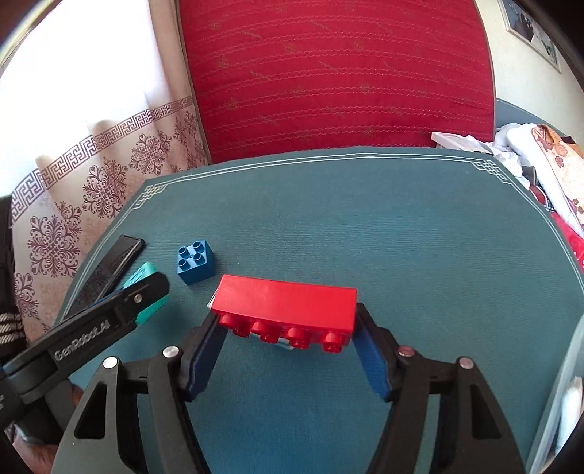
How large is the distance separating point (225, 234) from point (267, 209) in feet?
0.189

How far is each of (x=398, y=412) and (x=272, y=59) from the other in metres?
1.109

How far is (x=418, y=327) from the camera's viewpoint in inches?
5.15

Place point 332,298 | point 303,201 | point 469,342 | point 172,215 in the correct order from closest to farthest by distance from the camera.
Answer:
point 332,298
point 469,342
point 303,201
point 172,215

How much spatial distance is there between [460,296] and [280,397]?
0.154m

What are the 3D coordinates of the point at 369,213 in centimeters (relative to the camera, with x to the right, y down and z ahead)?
(8.7, -3.8, 22.5)

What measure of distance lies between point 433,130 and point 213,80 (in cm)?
110.5

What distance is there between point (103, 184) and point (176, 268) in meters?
0.355

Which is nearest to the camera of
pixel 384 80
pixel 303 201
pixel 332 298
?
pixel 332 298

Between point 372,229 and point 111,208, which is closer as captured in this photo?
point 372,229

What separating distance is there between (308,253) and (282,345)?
0.086m

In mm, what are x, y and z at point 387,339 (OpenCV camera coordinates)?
(40, 36, 77)

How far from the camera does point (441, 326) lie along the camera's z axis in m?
0.126

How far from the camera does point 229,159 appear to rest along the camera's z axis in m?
1.012

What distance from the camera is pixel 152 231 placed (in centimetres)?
27.5

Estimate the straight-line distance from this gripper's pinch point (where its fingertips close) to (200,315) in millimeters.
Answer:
84

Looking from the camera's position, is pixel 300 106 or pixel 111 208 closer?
pixel 111 208

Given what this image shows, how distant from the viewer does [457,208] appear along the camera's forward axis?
20.7cm

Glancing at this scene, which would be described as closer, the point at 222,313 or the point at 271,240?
the point at 222,313

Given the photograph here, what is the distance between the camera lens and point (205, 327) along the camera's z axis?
0.085m

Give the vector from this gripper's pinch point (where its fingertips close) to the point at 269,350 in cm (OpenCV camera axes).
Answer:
(-1.4, 3.2, 1.2)

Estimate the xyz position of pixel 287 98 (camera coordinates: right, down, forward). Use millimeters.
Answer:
(-2, -670, 833)

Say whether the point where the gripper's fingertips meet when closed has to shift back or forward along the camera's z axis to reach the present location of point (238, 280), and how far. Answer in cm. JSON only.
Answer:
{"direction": "back", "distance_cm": 3.0}

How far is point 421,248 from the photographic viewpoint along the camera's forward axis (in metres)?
0.179

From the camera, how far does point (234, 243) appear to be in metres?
0.225

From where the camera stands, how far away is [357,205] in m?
0.238

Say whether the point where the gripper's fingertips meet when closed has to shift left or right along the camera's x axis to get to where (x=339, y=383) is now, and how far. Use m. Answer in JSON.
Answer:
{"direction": "right", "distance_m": 0.031}
